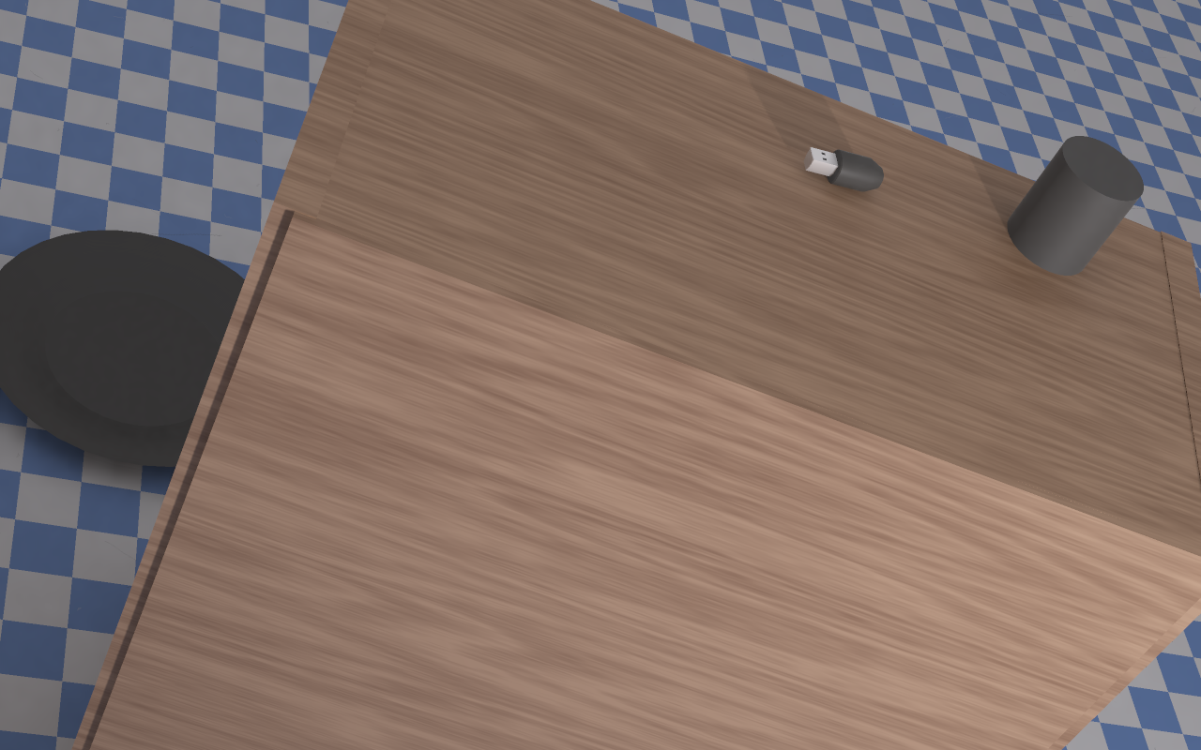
- Depth to the cylinder at pixel (1074,205), please.
- 0.825 metres
- Which is nearer to us in this shot, the plate at pixel (114,339) or the plug at pixel (845,169)?
- the plug
- How far away does the spot at pixel (748,678) sit from the point where this was shot?
- 0.838 metres
